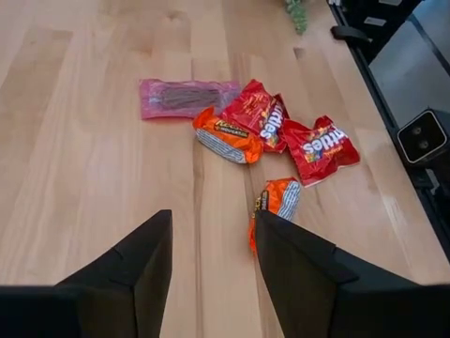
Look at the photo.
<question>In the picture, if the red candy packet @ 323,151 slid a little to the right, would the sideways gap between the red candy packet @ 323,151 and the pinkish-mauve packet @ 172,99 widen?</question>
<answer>yes</answer>
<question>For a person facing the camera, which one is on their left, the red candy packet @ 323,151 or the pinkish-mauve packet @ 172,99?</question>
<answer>the red candy packet</answer>
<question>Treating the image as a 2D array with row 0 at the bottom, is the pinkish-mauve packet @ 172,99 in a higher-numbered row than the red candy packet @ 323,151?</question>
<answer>yes</answer>
